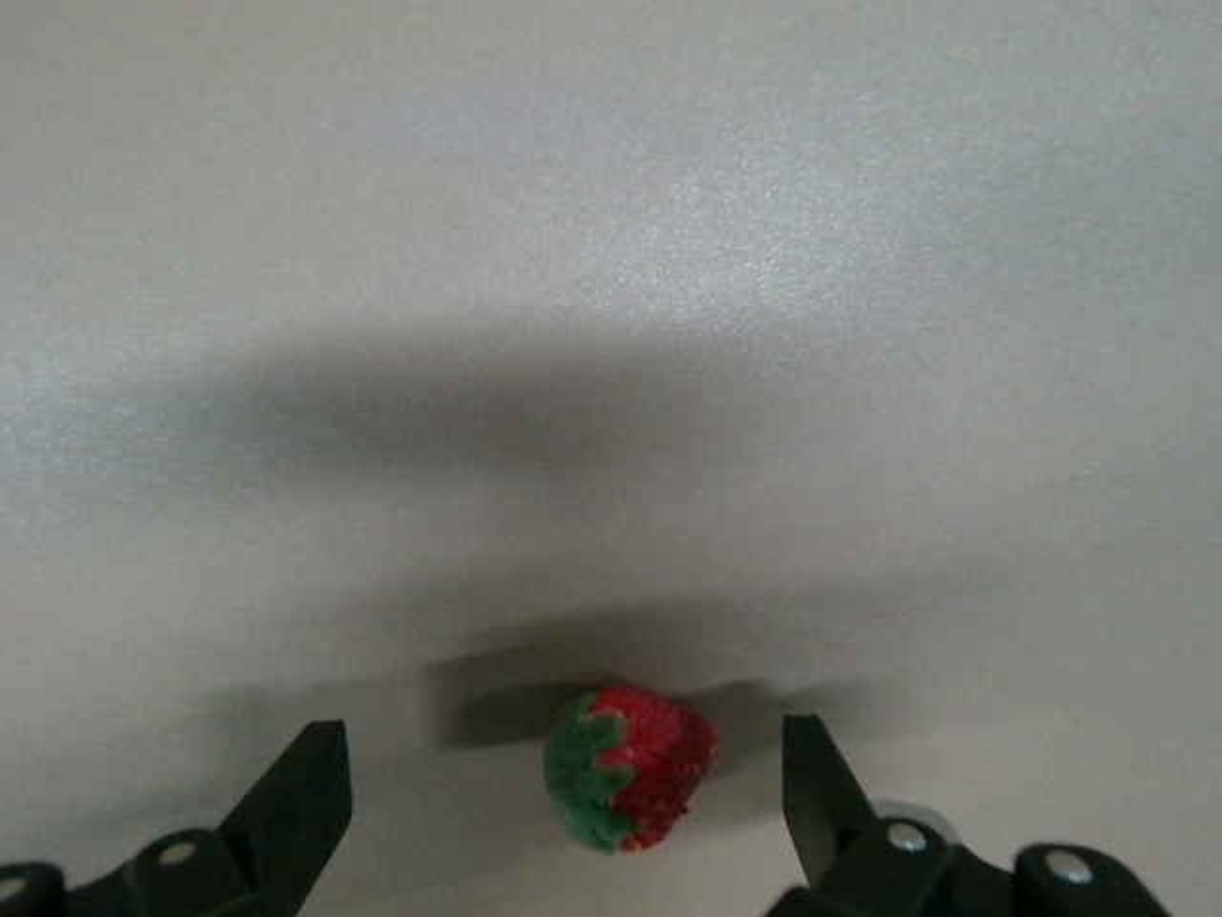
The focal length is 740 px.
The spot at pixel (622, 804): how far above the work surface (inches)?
0.9 in
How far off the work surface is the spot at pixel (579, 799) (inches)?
0.9 in
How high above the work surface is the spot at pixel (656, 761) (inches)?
0.8 in
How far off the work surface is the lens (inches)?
5.9 in
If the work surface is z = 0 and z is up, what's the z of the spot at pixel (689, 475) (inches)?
0.0 in
